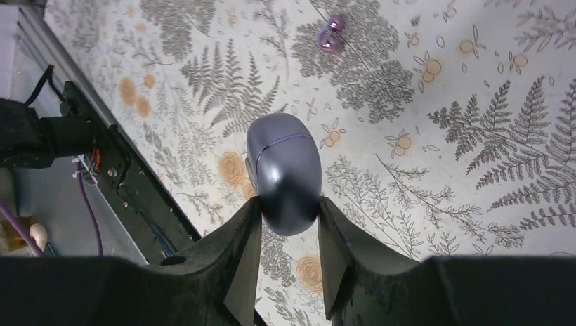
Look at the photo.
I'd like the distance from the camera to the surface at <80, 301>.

About 0.031 metres

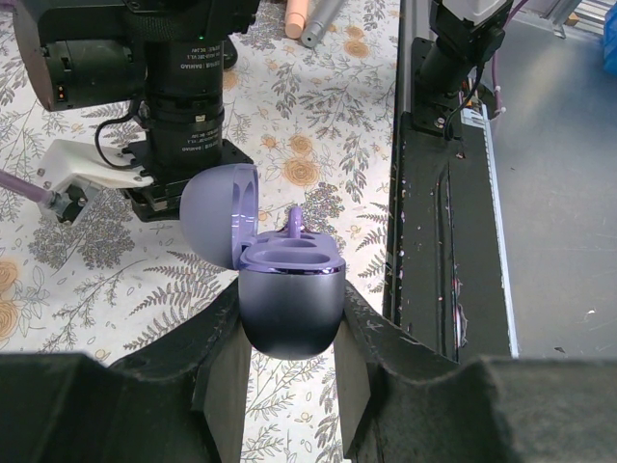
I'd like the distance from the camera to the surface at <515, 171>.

About 0.559 metres

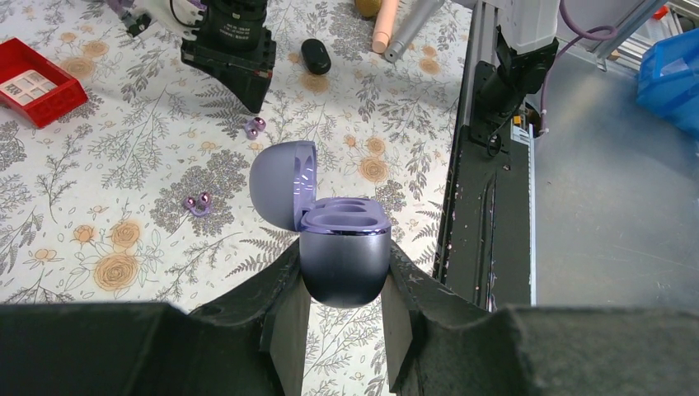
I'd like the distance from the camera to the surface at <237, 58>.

About 0.389 metres

